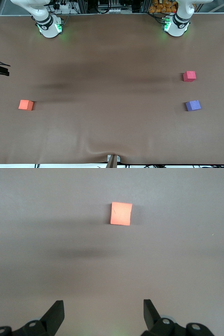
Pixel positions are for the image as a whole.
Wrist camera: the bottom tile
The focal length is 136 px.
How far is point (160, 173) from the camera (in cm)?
42.0
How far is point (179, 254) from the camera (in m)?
0.503
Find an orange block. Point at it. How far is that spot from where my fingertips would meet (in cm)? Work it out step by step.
Where the fingertips would meet: pixel (103, 301), depth ≈ 16.4 cm
Orange block: pixel (121, 213), depth ≈ 41.3 cm
Forward = object depth − fingertip depth = 41.3 − 16.4 = 24.9 cm
Right of the fingertips ≈ 3.6 cm
Down from the fingertips ≈ -17.8 cm
Straight-line distance = √(forward² + right² + down²) = √(24.9² + 3.6² + (-17.8)²) = 30.8 cm
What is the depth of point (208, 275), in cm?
53.0
